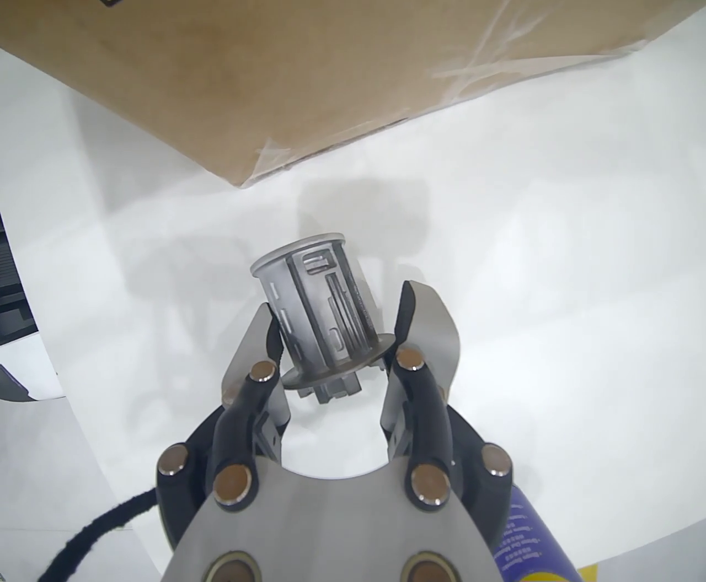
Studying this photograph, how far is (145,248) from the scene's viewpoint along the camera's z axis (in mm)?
157

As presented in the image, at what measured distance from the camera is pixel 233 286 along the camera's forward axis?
15.8cm

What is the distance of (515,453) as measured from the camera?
16.6 cm

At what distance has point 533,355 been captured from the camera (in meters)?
0.154

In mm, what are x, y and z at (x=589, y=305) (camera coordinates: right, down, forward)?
(143, 6, 147)

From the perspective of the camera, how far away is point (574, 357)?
0.502ft

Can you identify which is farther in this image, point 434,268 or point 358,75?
point 434,268

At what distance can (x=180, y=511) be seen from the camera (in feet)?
0.202

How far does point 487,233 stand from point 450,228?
0.021 metres

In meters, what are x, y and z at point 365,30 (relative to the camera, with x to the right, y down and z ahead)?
(0.006, -0.074, 0.068)

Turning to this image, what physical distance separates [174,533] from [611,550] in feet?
1.011

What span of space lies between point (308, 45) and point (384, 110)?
0.059m

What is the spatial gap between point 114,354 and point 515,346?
0.823 feet

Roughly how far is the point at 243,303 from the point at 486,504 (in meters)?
0.143

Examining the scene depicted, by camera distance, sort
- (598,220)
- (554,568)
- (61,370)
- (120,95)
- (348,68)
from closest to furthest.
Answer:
(120,95), (348,68), (554,568), (598,220), (61,370)

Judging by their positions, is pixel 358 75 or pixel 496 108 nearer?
pixel 358 75

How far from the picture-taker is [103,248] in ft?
0.517

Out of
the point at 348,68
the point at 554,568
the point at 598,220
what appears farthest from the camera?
the point at 598,220

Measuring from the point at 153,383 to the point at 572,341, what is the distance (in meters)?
0.261

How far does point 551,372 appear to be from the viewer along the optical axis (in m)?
0.156

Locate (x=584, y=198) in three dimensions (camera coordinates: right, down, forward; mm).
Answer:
(134, -54, 138)

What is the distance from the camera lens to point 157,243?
15.6cm
